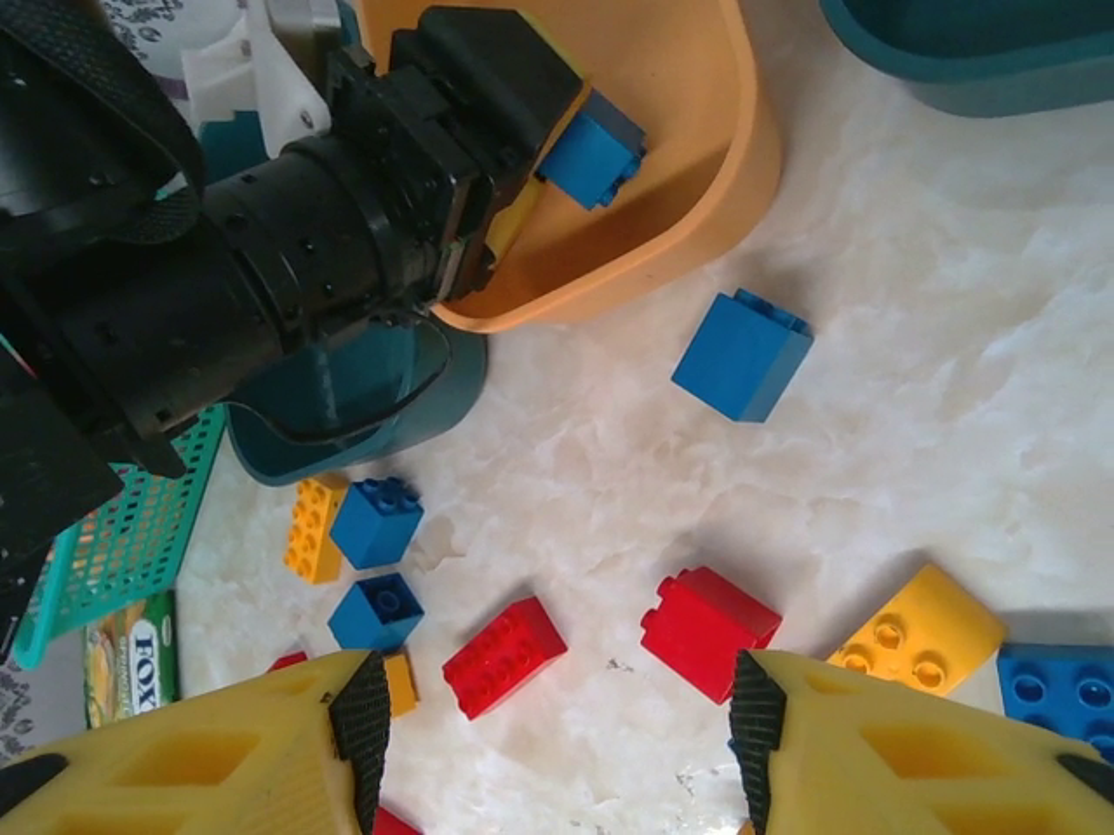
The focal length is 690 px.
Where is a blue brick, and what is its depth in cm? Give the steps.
Location: (749, 348)
Edge pixels: (714, 407), (772, 306)
Size in the image = sqrt((772 - 714)**2 + (407 - 306)**2) = 116 px
Physical size ~ 4.2 cm
Depth = focal length * physical size / size in the image = 690 * 4.2 / 116 = 25.0 cm
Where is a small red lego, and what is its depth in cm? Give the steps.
Location: (519, 642)
Edge pixels: (481, 631), (523, 684)
Size in the image = sqrt((523 - 481)**2 + (684 - 631)**2) = 68 px
Physical size ~ 3.3 cm
Depth = focal length * physical size / size in the image = 690 * 3.3 / 68 = 33.5 cm
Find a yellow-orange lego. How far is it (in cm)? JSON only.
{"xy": [933, 634], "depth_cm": 22.4}
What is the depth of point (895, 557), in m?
0.248
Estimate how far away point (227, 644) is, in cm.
51.8
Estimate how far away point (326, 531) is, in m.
0.419
